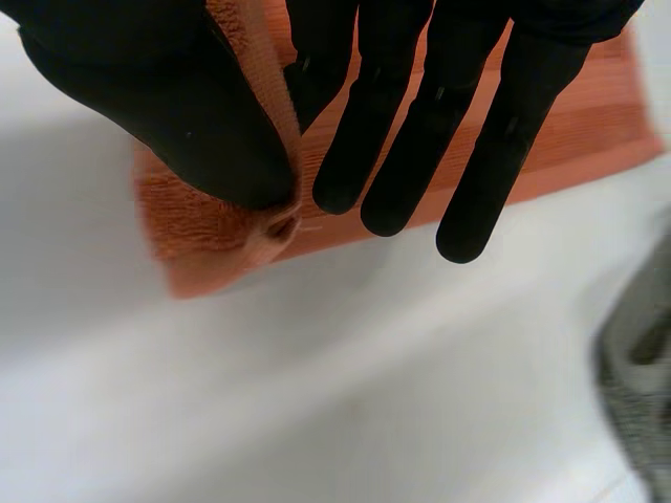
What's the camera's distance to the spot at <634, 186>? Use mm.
272 millimetres.
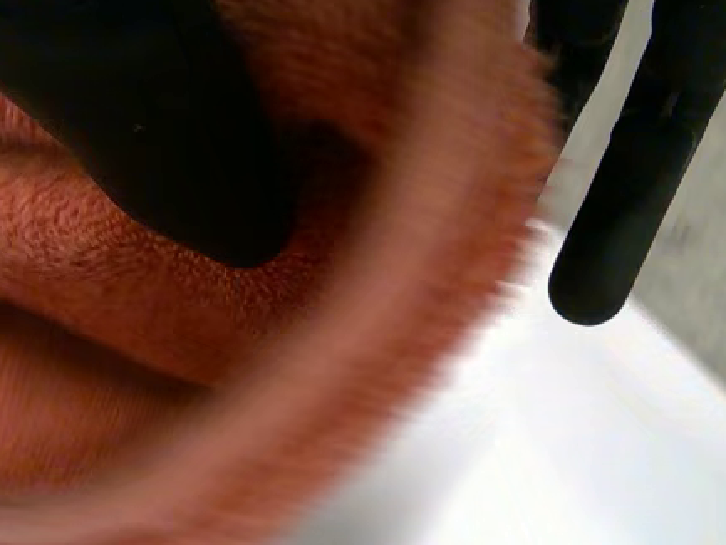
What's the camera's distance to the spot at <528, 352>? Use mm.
405 millimetres.
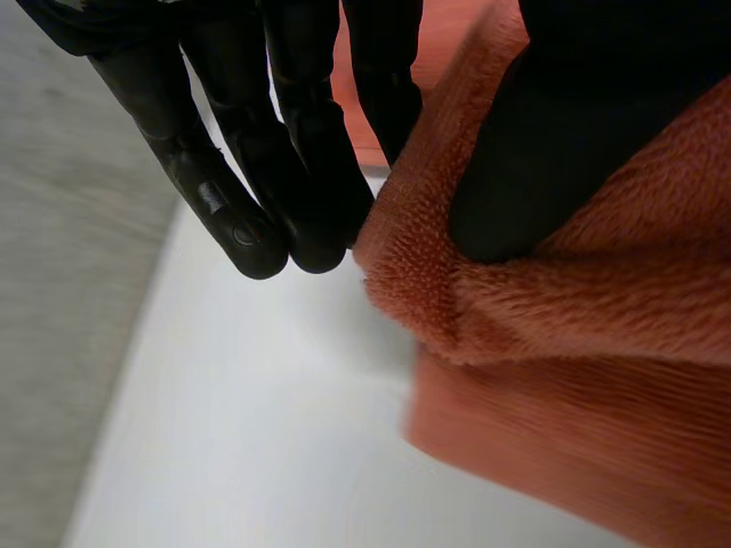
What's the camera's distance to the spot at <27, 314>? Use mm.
423 millimetres.
